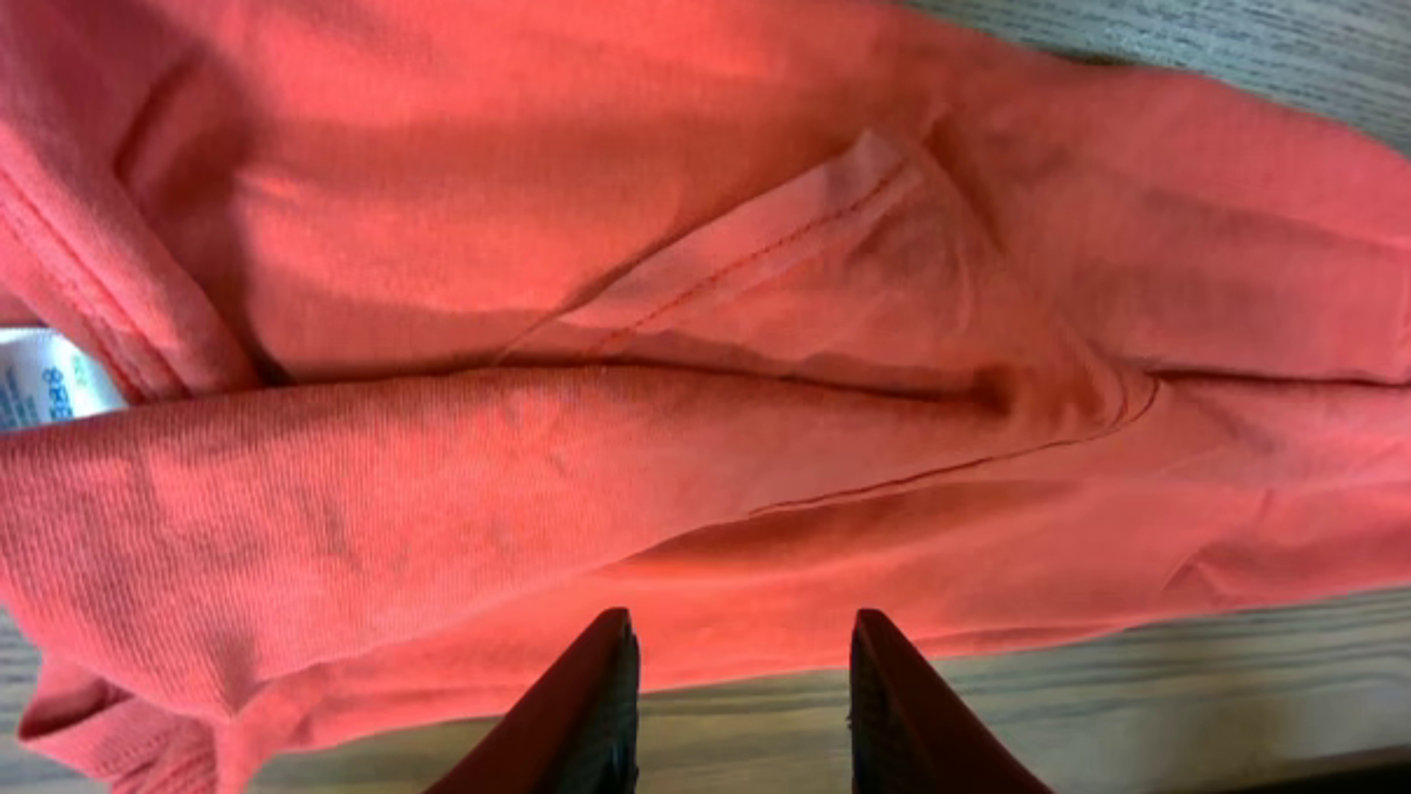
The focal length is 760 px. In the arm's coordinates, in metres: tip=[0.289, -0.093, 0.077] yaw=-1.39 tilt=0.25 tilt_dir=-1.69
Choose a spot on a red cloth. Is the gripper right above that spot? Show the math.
Red cloth: pixel (632, 282)
Where the gripper would land: (653, 338)
Error right in the picture ≈ -0.004 m
Error up in the picture ≈ 0.014 m
Picture right, in the arm's axes = (cos(yaw), sin(yaw)) = (cos(-1.39), sin(-1.39)) = (0.180, -0.984)
Picture up, in the arm's axes = (-sin(yaw), cos(yaw)) = (0.984, 0.180)
Move = error right × picture right + error up × picture up = -0.004 × (0.180, -0.984) + 0.014 × (0.984, 0.180) = (0.013, 0.006) m
Target = tip + move = (0.289, -0.093) + (0.013, 0.006) = (0.302, -0.087) m
Distance to move = √(0.013² + 0.006²) = 0.014 m
Lined up (within 0.02 m)? 0.014 < 0.02, so yes
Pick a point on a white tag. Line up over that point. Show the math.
White tag: pixel (54, 382)
Where the gripper would land: (653, 338)
Error right in the picture ≈ -0.110 m
Error up in the picture ≈ 0.007 m, ignoring height (the point only appears below the landing spot because of the viewpoint)
Picture right, in the arm's axes = (cos(yaw), sin(yaw)) = (cos(-1.39), sin(-1.39)) = (0.180, -0.984)
Picture up, in the arm's axes = (-sin(yaw), cos(yaw)) = (0.984, 0.180)
Move = error right × picture right + error up × picture up = -0.110 × (0.180, -0.984) + 0.007 × (0.984, 0.180) = (-0.013, 0.110) m
Target = tip + move = (0.289, -0.093) + (-0.013, 0.110) = (0.276, 0.017) m
Distance to move = √((-0.013)² + 0.110²) = 0.111 m
Lined up already (within 0.02 m)? 0.111 ≥ 0.02, so no
